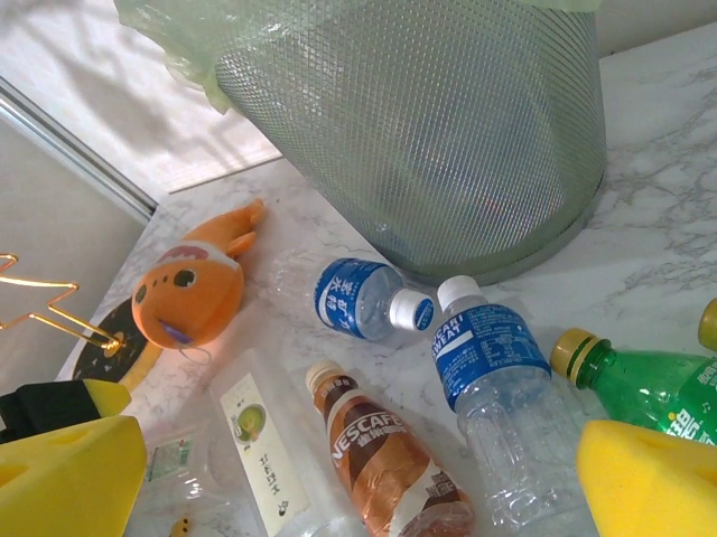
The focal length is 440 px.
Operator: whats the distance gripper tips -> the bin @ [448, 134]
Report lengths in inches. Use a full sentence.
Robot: From the fingertips, the distance to the bin @ [448, 134] comes to 7.4 in.
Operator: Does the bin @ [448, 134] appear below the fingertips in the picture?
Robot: No.
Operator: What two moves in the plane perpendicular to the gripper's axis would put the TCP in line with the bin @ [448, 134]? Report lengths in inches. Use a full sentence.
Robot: In the tool frame, pointing the fingers straight at the bin @ [448, 134] calls for a shift of 1.8 in right and 1.6 in up.
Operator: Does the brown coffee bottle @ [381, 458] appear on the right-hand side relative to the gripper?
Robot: Yes.
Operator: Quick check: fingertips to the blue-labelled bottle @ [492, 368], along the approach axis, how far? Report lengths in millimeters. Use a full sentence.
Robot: The blue-labelled bottle @ [492, 368] lies ahead of the gripper tips, along the gripper axis, by 131 mm.
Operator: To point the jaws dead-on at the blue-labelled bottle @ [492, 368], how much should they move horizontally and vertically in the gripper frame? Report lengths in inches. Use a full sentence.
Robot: The alignment correction needed for the blue-labelled bottle @ [492, 368] in the gripper's frame is 2.9 in right and 3.1 in down.
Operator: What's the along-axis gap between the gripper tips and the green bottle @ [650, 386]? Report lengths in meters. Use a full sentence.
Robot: Along the gripper's pointing direction, the green bottle @ [650, 386] lies ahead of the fingertips by 0.097 m.
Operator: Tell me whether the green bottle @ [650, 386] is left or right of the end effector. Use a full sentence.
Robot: In the photo, the green bottle @ [650, 386] is found to the right of the gripper.
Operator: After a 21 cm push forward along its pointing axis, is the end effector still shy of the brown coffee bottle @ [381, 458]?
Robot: No.
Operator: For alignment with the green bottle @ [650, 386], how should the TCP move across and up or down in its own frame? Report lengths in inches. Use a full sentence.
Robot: The sideways and vertical offset from the gripper's axis to the green bottle @ [650, 386] is 5.4 in right and 2.5 in down.
